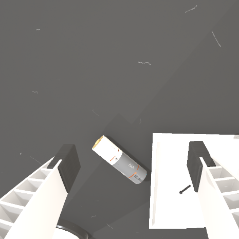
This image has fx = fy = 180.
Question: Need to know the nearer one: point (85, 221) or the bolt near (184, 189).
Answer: The bolt near (184, 189)

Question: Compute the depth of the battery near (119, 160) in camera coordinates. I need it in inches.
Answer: 7.8 in

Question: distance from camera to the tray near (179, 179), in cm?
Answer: 21.5 cm

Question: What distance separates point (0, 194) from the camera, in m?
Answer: 0.326 m

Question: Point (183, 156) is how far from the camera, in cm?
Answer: 20.0 cm

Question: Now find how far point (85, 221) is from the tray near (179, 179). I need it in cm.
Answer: 20.0 cm

